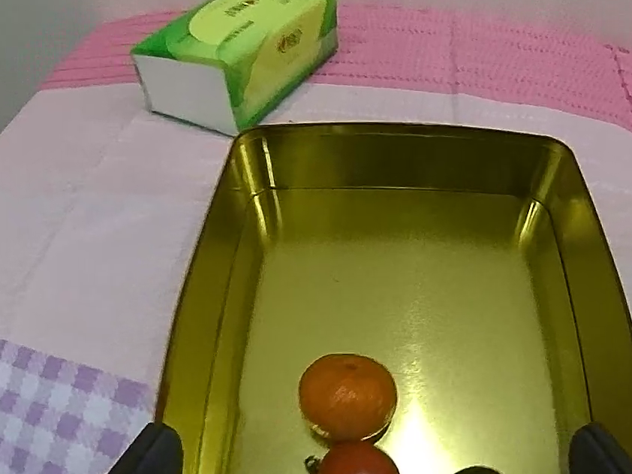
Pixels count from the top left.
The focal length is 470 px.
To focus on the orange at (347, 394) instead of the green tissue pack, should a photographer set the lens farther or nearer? nearer
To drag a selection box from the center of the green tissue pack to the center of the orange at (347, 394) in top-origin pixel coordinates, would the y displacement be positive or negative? positive
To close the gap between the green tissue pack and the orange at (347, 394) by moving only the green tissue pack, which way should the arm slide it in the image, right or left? right
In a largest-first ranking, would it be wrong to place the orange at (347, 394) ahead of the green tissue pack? yes
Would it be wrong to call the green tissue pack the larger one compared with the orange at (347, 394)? no
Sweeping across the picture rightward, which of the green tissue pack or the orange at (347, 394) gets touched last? the orange
